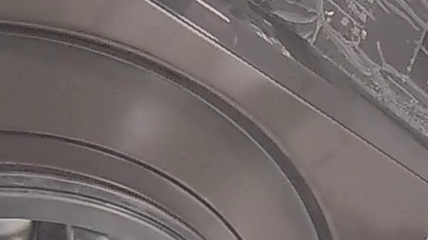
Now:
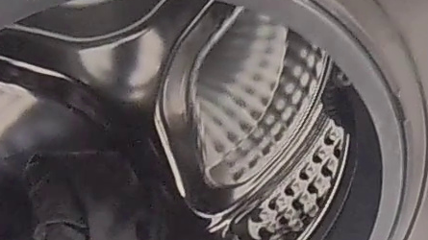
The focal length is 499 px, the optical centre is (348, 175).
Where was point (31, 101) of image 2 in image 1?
out of view
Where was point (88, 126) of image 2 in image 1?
out of view
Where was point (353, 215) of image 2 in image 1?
out of view
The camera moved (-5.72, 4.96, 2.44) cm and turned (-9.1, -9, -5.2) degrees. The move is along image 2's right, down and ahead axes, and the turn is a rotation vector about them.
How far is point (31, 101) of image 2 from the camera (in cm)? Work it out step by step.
In image 1: out of view, so can't triangulate
Estimated depth ~ 45.4 cm
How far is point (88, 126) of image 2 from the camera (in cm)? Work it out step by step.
In image 1: out of view, so can't triangulate
Estimated depth ~ 48.8 cm
